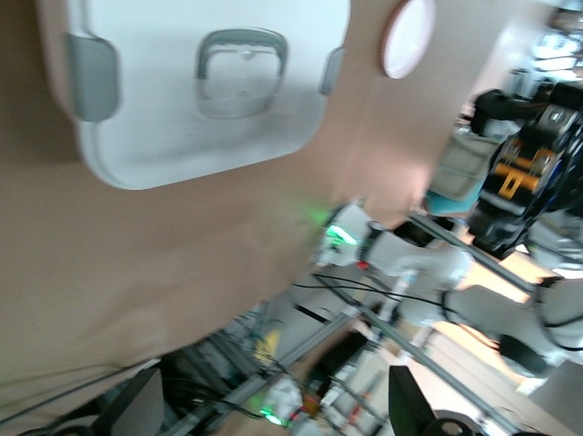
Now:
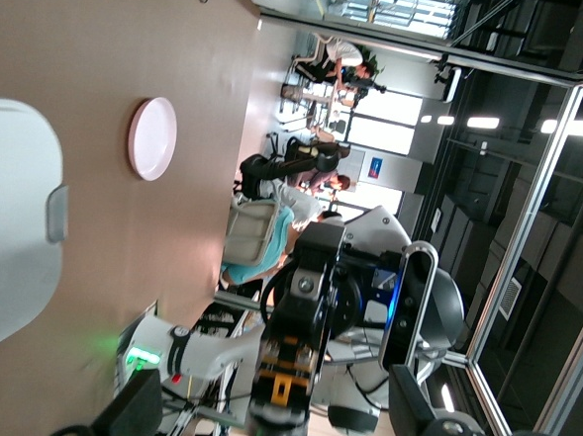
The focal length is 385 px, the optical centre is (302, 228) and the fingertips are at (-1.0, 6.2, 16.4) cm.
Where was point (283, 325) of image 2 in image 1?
[528, 134]
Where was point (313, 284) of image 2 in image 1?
[564, 118]
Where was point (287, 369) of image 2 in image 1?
[523, 166]
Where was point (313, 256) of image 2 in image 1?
[571, 97]
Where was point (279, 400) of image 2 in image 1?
[506, 193]
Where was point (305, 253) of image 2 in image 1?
[563, 94]
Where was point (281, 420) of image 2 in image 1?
[504, 207]
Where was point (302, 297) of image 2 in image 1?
[548, 128]
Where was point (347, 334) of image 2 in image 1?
[563, 222]
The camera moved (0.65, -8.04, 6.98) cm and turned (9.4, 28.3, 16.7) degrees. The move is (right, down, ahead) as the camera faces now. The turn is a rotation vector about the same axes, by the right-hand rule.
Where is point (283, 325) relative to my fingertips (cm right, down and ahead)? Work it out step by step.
Match in image 1: (528, 134)
Lens distortion: small
Corrected for the turn = (528, 134) rotated by (-9.4, -28.3, -16.7) degrees = (294, 181)
Disparity in y = 181 - 325 = -144 px
Pixels from centre = 181 - 228 = -47 px
Depth = (focal length * move down - pixels from centre * move ahead) / disparity = (385 * (-8.04) - (-47) * 6.98) / (-144) = (-3095.4 - (-328.06)) / (-144) = -2767.34 / (-144) = 19.2 cm
Right of the camera = (x - centre x) * depth / focal length = (283 - 302) * 19.2 / 385 = -0.9 cm
Down from the camera = (y - centre y) * depth / focal length = (325 - 228) * 19.2 / 385 = 4.8 cm
Offset = (right, down, depth) - fingertips = (-0.9, 4.8, 19.2) - (-1.0, 6.2, 16.4) = (0.1, -1.4, 2.8) cm
Between the fingers? no
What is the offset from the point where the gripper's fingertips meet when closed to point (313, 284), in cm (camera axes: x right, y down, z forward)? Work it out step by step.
Match in image 1: (564, 118)
Lens distortion: small
Corrected for the turn = (564, 118) rotated by (-9.4, -28.3, -16.7) degrees = (315, 163)
Disparity in y = 163 - 284 = -121 px
Pixels from centre = 163 - 228 = -65 px
Depth = (focal length * move down - pixels from centre * move ahead) / disparity = (385 * (-8.04) - (-65) * 6.98) / (-121) = (-3095.4 - (-453.7)) / (-121) = -2641.7 / (-121) = 21.8 cm
Right of the camera = (x - centre x) * depth / focal length = (313 - 302) * 21.8 / 385 = 0.6 cm
Down from the camera = (y - centre y) * depth / focal length = (284 - 228) * 21.8 / 385 = 3.2 cm
Offset = (right, down, depth) - fingertips = (0.6, 3.2, 21.8) - (-1.0, 6.2, 16.4) = (1.6, -3.0, 5.4) cm
Between the fingers? no
